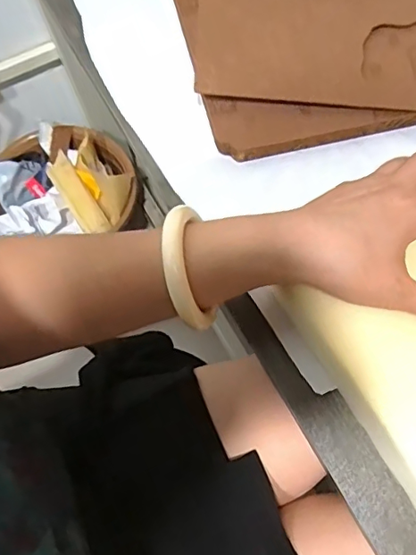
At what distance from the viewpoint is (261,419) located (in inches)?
16.85

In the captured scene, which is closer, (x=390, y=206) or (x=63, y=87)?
(x=390, y=206)

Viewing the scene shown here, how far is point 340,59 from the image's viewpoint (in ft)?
1.39

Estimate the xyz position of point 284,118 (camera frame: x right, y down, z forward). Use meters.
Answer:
(0.063, -0.127, 0.420)

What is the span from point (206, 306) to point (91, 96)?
73.1cm

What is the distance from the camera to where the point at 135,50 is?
1.660 feet

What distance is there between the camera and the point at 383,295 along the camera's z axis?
305mm

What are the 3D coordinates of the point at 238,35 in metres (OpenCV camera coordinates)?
(0.027, -0.190, 0.420)

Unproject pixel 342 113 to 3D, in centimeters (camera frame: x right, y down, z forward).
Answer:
(11.1, -13.3, 41.9)

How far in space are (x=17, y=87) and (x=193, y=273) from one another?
2.396ft

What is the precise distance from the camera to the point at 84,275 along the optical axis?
1.116 ft

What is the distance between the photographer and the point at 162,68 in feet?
1.71

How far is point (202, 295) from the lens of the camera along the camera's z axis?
0.33 m

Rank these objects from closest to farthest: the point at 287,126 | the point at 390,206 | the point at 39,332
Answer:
the point at 390,206
the point at 39,332
the point at 287,126

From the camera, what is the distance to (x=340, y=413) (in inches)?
13.82

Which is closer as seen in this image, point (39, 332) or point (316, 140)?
point (39, 332)

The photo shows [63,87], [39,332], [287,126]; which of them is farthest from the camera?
[63,87]

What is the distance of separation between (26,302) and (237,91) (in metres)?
0.23

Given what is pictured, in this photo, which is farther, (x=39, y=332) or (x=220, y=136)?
(x=220, y=136)

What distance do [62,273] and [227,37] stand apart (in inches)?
9.00

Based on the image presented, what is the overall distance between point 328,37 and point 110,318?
0.29 m

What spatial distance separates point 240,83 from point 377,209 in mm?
169

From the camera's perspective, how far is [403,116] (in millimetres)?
417
